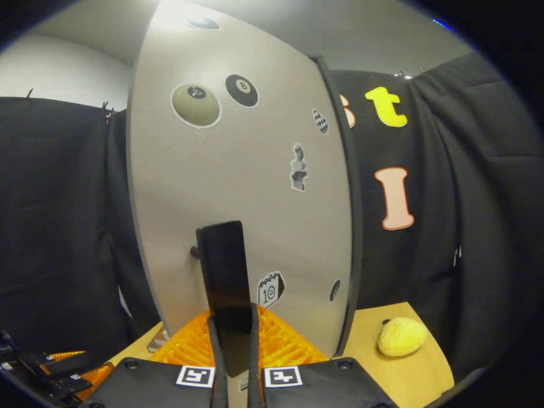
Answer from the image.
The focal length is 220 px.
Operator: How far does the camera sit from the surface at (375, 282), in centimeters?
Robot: 33.7 centimeters
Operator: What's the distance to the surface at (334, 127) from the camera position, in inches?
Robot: 5.6 inches
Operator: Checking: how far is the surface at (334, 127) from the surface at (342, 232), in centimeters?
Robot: 8.6 centimeters
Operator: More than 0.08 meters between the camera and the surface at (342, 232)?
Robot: yes
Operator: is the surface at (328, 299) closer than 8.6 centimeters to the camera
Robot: no
